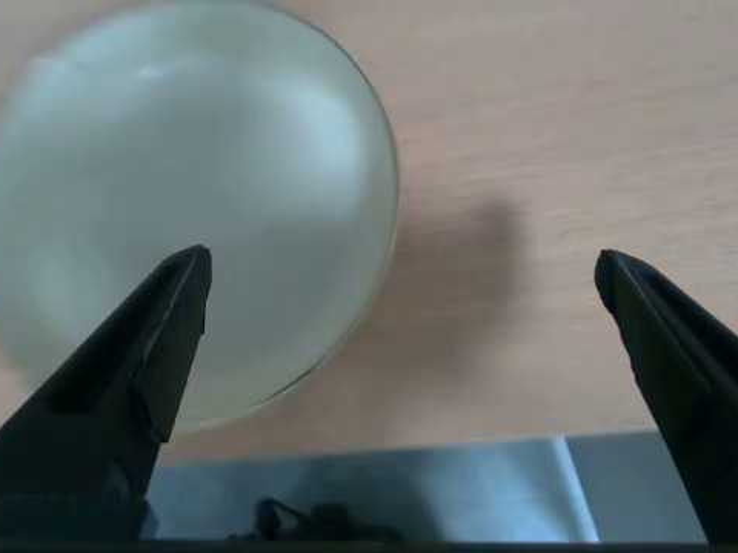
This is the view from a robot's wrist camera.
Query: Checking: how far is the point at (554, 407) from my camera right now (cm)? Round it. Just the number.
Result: 17
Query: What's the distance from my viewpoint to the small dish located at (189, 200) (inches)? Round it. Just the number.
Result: 8
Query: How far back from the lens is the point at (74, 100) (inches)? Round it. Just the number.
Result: 8
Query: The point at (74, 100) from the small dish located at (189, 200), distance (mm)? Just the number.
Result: 68
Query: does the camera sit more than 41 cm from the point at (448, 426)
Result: No
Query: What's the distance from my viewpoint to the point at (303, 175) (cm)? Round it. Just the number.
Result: 20
